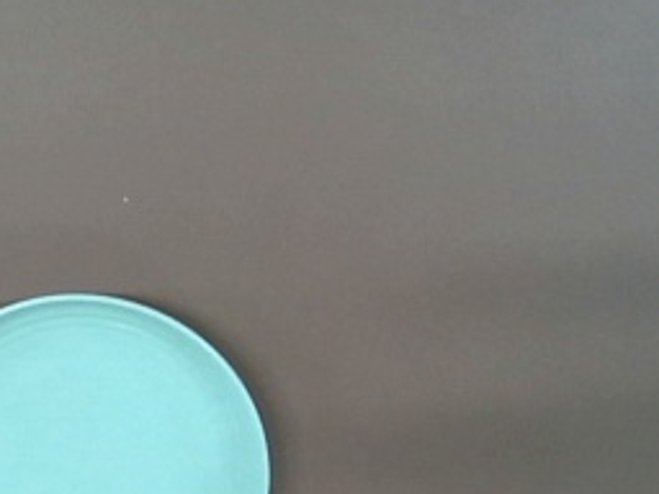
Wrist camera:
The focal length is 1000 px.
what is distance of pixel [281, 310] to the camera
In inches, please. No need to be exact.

21

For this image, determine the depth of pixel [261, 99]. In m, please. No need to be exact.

0.51

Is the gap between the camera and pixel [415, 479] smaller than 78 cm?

Yes

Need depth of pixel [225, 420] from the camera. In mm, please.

520

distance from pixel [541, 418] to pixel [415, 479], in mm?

75

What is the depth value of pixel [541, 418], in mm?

553

